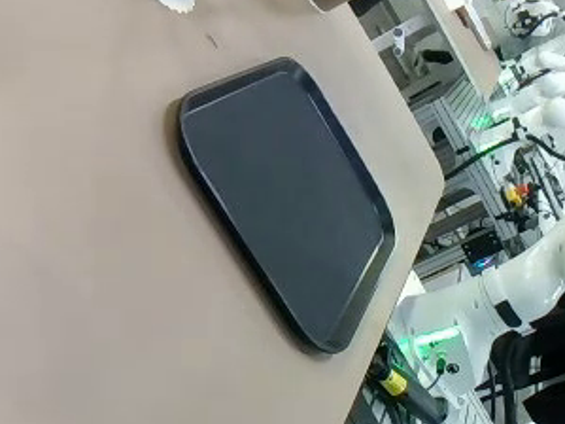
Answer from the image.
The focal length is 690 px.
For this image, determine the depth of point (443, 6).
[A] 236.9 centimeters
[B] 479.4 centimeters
A
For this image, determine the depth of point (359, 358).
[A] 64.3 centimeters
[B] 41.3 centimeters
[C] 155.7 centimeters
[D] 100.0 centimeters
A
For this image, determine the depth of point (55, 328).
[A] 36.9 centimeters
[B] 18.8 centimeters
A
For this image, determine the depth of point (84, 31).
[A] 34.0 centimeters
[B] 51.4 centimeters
B
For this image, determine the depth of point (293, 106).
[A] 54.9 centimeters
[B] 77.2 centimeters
B
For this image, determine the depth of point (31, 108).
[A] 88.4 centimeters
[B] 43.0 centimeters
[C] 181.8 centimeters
B
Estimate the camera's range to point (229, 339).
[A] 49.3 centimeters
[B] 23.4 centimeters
A
